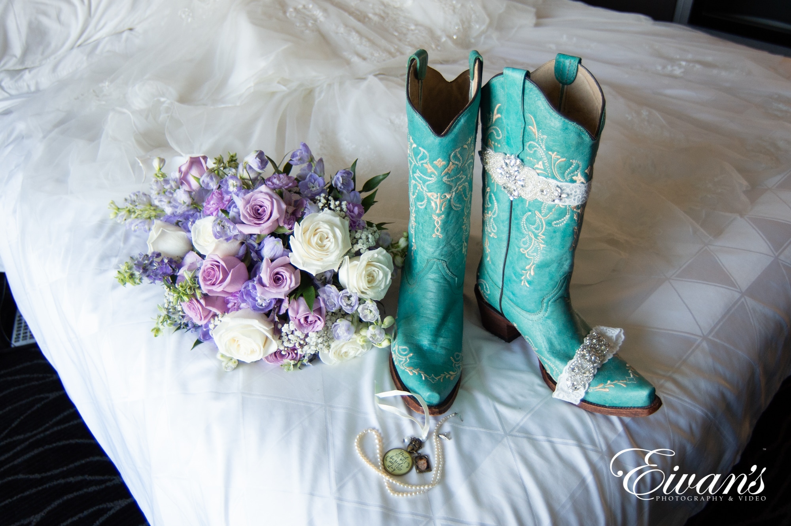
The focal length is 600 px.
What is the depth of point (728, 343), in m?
0.60
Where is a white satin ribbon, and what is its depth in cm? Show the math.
Location: (403, 413)
Edges: (373, 387), (428, 424)
Span in the image = √((428 - 373)² + (424 - 387)²) = 66 px
Actual span ≈ 5.9 cm
Depth = focal length × actual span / span in the image = 600 × 5.9 / 66 = 53.6 cm
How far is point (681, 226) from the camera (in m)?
0.73
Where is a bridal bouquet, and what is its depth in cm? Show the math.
Location: (264, 256)
Edges: (112, 211), (385, 292)
Span in the image = √((385 - 112)² + (292 - 211)²) = 285 px
Actual span ≈ 27.1 cm
Depth = focal length × actual span / span in the image = 600 × 27.1 / 285 = 57.1 cm
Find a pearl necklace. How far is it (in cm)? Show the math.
Location: (394, 479)
Edges: (360, 457), (442, 466)
Span in the image = √((442 - 360)² + (466 - 457)²) = 82 px
Actual span ≈ 6.8 cm
Depth = focal length × actual span / span in the image = 600 × 6.8 / 82 = 49.8 cm
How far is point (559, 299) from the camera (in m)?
0.57
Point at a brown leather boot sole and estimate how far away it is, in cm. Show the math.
Location: (508, 335)
Edges: (475, 297), (648, 414)
Span in the image = √((648 - 475)² + (414 - 297)²) = 209 px
Actual span ≈ 21.8 cm
Depth = focal length × actual span / span in the image = 600 × 21.8 / 209 = 62.6 cm
